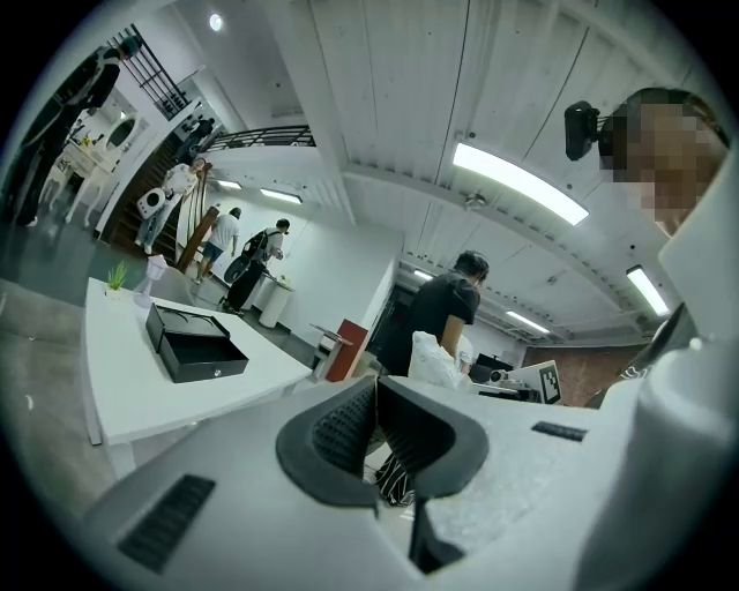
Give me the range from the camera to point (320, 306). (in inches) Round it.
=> 114 inches
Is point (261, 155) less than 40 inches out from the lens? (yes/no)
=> No
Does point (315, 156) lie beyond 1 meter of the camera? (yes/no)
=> Yes
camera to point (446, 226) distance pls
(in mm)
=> 2404 millimeters
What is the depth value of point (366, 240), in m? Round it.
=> 3.11 meters
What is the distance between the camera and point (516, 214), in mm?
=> 1546 millimeters
